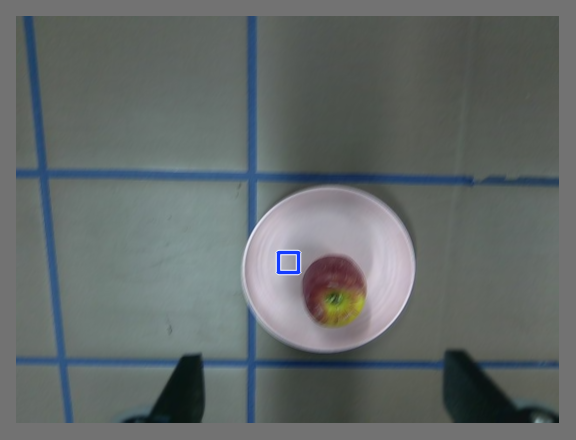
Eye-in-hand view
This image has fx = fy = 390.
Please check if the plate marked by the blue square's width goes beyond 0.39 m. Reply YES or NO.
NO
